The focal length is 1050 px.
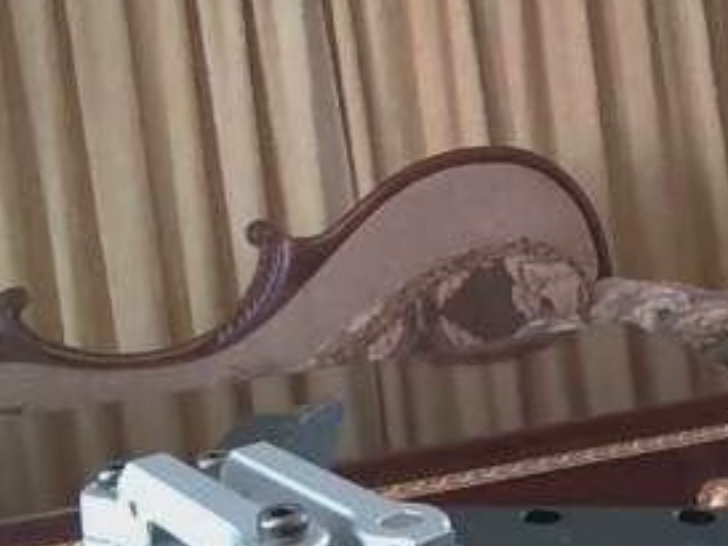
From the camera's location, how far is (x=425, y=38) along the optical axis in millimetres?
3038

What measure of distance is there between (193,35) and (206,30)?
0.048 m

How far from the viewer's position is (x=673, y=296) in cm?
201.5

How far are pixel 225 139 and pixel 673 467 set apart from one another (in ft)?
7.316

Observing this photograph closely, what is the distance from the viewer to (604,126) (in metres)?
3.065

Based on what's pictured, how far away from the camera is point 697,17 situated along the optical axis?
3004 millimetres

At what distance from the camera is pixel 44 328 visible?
9.908 ft

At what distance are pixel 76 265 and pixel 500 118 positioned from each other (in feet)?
4.096

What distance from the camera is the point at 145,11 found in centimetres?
297.3

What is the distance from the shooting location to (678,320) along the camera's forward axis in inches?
70.38

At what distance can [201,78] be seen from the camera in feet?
9.837

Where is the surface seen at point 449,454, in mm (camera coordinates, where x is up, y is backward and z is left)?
(-153, -904, -75)

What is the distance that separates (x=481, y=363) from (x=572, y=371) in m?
0.127

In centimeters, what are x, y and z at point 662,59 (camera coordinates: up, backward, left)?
(65.4, -307.1, -91.3)

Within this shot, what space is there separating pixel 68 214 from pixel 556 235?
4.486 ft

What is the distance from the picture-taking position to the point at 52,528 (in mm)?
899

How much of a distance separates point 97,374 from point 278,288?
43.3cm

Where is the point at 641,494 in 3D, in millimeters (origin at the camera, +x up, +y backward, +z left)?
(-196, -917, -246)
